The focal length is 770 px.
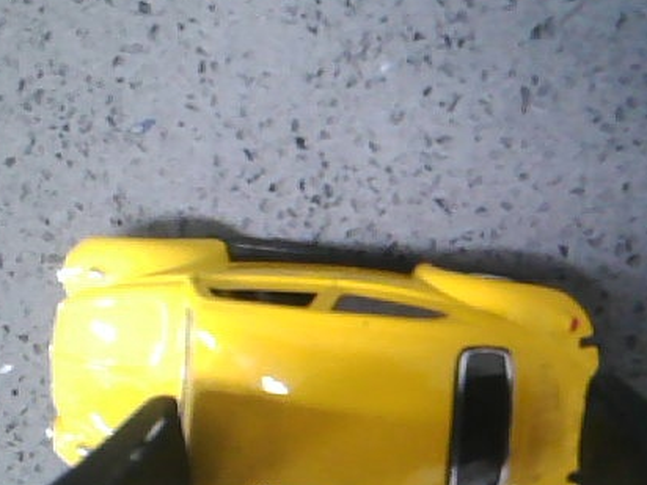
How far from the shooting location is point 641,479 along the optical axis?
9.0cm

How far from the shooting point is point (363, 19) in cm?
15.6

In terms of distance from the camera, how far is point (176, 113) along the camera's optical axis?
0.166m

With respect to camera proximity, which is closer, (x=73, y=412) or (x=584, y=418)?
(x=584, y=418)

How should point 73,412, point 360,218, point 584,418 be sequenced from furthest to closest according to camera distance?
point 360,218, point 73,412, point 584,418

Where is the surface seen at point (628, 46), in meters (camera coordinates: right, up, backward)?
(0.058, 0.037, -0.144)

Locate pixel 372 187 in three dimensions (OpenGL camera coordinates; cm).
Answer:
(1.0, 1.1, -15.7)

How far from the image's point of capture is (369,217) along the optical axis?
0.157 metres

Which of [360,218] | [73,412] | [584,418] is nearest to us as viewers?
[584,418]

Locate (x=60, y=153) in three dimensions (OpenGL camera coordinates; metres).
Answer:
(-0.057, 0.019, -0.172)

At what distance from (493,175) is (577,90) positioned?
0.023m

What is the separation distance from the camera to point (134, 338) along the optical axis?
12.8 centimetres

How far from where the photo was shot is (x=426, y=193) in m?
0.154

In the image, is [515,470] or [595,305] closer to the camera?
[515,470]

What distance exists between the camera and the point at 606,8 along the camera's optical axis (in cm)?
14.5

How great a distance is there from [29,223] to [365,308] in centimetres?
8.8

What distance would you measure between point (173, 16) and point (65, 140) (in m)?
0.036

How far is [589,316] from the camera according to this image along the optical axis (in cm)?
14.8

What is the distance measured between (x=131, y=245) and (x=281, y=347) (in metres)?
0.043

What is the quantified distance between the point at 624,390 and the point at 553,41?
7.2 centimetres

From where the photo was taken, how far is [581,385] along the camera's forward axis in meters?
0.119

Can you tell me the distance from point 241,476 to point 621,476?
5.4 cm

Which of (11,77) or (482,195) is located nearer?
(482,195)
